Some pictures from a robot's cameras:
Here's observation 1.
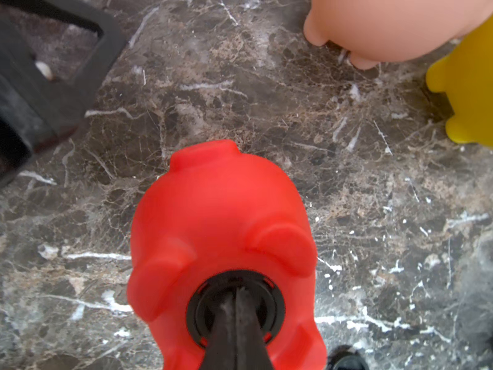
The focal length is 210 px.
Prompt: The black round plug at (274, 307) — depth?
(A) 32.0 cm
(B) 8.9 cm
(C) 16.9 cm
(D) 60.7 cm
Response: B

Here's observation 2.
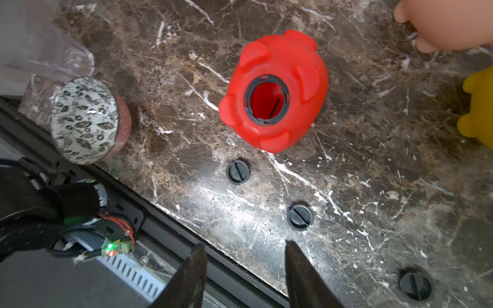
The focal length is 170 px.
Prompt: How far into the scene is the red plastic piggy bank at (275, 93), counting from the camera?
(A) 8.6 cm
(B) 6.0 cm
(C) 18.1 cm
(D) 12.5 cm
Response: C

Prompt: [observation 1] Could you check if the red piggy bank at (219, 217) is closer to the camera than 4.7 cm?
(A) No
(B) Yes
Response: A

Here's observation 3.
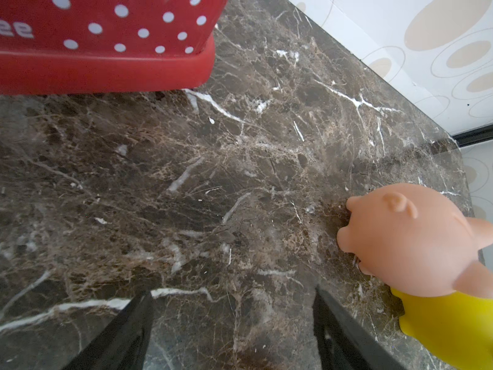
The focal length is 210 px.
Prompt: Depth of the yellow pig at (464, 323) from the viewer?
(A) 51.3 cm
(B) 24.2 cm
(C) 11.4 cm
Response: B

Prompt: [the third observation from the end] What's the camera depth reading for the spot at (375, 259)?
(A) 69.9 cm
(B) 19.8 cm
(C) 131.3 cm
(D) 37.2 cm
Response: B

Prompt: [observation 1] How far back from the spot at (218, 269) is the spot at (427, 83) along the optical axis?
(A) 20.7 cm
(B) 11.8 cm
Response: B

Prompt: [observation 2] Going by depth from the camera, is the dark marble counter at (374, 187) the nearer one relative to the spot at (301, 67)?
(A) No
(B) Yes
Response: A

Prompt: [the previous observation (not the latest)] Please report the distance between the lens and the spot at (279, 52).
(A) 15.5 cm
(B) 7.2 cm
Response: A

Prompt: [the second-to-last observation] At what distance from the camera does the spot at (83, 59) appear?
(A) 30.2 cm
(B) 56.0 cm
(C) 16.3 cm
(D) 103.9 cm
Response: A

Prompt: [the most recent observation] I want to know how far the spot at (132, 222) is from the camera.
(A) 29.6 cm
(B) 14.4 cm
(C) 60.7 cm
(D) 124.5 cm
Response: B

